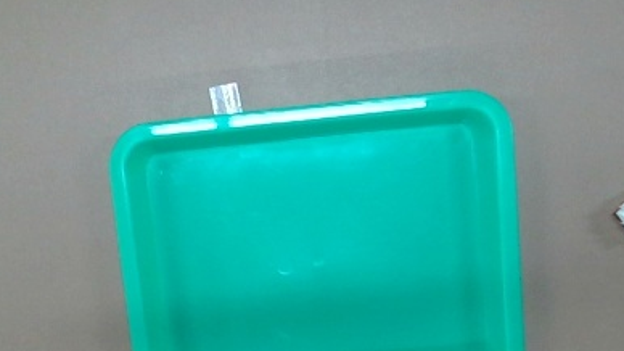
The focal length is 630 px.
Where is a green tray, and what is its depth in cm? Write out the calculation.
Pixel: (131, 279)
Edge pixels: (122, 281), (519, 243)
Apparent size = sqrt((519 - 122)^2 + (281 - 243)^2) = 399 px
Real size: about 33.3 cm
Depth = focal length * real size / apparent size = 630 * 33.3 / 399 = 52.6 cm
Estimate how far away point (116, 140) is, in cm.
51.1
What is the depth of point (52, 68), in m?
0.534
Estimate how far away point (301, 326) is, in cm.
55.6
